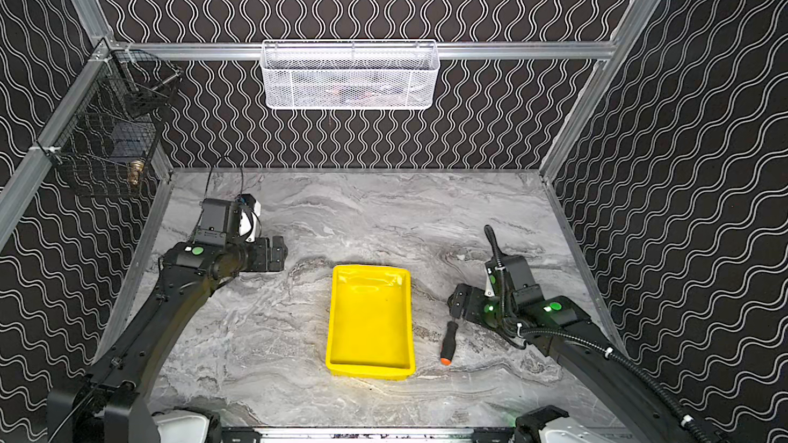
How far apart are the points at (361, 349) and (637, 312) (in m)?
0.616
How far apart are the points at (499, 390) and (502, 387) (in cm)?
1.2
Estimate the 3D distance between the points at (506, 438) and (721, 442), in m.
0.407
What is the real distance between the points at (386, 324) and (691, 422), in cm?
56.5
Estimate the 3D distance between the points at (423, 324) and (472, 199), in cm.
43.1
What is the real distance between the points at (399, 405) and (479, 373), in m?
0.187
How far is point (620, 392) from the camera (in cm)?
47.9
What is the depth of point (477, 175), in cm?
122.0
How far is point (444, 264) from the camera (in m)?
1.028
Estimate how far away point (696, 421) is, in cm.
43.1
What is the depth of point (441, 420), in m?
0.801
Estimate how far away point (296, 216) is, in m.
1.126
